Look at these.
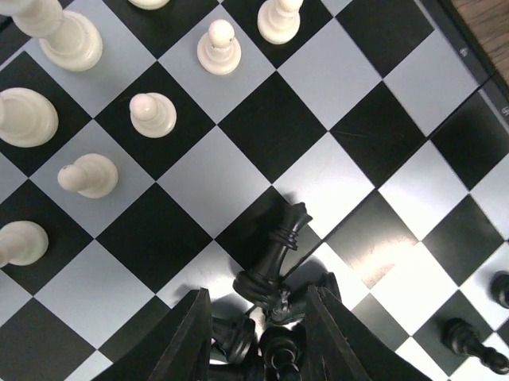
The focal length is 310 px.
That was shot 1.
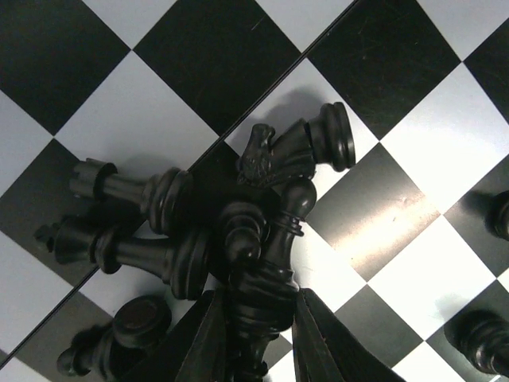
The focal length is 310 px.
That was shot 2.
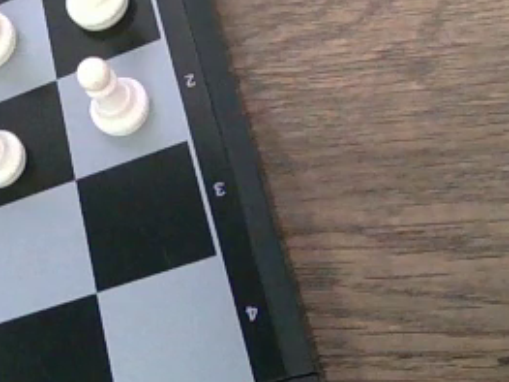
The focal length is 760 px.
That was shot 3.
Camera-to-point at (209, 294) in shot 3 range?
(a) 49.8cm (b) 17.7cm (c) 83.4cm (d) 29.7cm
b
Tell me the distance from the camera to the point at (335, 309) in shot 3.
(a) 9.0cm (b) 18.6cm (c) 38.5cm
b
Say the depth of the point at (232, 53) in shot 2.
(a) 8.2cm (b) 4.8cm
a
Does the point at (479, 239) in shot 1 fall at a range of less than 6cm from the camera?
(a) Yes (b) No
b
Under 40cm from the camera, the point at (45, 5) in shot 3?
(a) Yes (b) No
a
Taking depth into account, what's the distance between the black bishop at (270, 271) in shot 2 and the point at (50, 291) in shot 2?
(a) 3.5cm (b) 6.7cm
b
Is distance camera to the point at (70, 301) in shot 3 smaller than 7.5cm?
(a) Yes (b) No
b
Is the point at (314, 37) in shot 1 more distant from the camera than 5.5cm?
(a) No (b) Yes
b
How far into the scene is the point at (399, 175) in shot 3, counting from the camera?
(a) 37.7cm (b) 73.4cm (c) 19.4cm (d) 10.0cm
c
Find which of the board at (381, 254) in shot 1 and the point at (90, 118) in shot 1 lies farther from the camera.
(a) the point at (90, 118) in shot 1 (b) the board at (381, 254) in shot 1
b
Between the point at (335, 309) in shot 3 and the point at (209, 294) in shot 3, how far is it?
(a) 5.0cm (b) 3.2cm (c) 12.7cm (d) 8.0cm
b
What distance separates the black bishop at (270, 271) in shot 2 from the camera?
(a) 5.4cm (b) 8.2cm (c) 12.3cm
b
